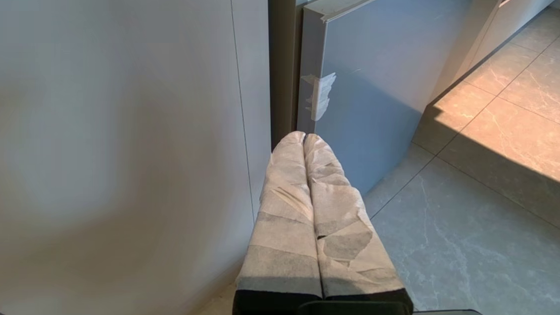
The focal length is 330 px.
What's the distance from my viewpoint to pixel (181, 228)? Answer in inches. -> 25.0 in
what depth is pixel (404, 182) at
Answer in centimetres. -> 126.3 cm
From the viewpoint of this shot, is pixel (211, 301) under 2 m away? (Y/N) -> Y
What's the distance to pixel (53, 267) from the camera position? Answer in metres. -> 0.454 m
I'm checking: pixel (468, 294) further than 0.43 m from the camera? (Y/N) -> Y
